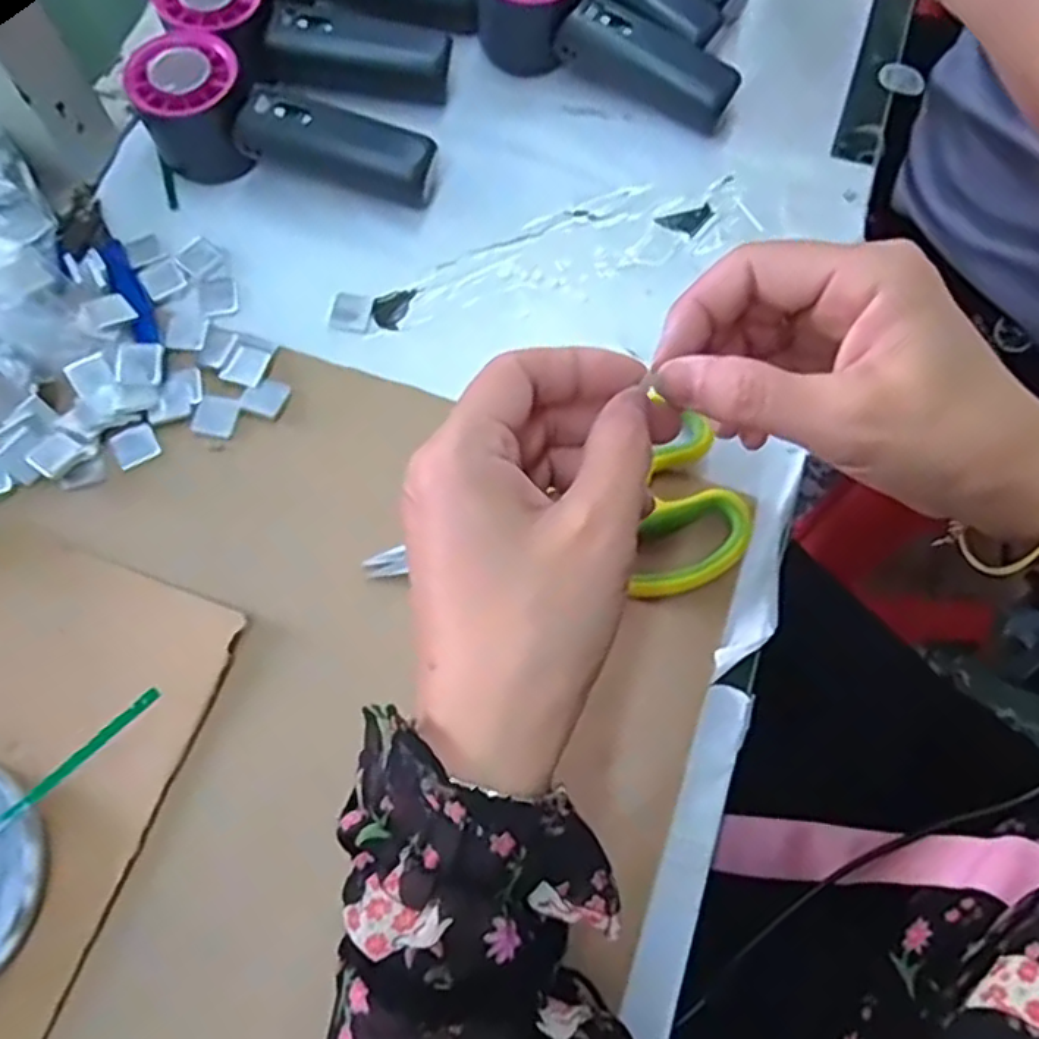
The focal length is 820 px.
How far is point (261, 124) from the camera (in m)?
0.41
